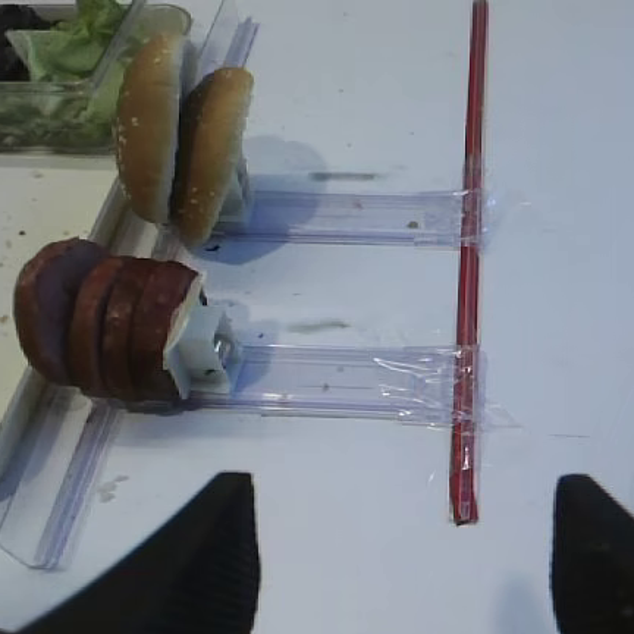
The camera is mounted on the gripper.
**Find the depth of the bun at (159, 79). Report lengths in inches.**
The camera is 12.4 in from the bun at (159, 79).

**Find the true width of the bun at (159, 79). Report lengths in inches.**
1.1 in or so.

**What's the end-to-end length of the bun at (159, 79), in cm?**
I make the bun at (159, 79) about 8.1 cm.

